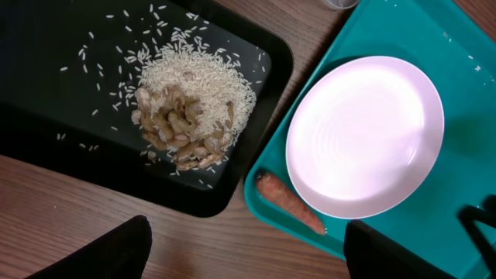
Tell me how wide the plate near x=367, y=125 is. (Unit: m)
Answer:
0.189 metres
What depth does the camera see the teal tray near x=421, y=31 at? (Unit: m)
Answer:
0.269 metres
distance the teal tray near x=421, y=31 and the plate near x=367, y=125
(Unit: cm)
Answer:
11.4 centimetres
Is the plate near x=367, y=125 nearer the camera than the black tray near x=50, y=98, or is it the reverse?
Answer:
The black tray
